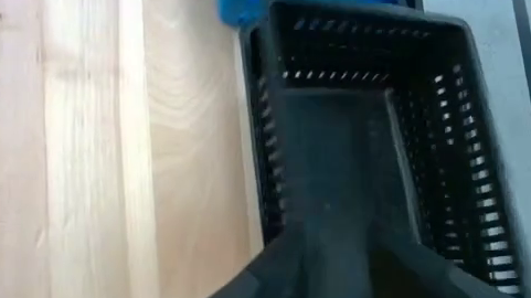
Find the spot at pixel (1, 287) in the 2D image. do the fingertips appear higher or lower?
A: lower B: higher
B
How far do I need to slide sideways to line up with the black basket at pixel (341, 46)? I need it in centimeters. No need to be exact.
Right 1 cm
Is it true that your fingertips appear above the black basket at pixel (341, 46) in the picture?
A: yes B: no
B
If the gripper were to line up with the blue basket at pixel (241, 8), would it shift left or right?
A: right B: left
B
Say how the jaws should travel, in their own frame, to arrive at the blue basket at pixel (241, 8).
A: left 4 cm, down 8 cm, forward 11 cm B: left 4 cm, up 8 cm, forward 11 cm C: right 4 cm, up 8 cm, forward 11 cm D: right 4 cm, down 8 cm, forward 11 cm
B
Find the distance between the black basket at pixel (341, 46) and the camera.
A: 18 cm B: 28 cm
A
